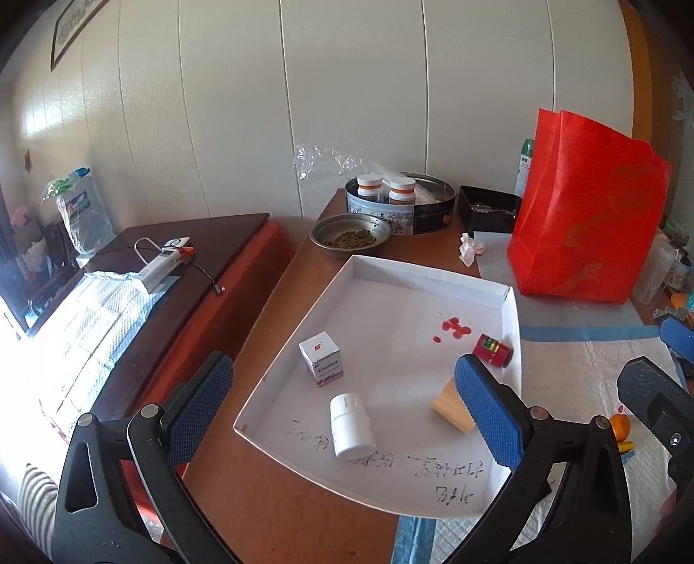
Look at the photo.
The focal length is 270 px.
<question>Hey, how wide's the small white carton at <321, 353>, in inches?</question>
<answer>1.4 inches</answer>
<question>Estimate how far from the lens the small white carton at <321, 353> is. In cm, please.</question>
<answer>25.7 centimetres</answer>
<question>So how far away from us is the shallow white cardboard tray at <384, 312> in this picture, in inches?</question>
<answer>14.4 inches</answer>
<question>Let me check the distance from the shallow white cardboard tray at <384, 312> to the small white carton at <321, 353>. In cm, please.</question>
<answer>13.7 centimetres</answer>
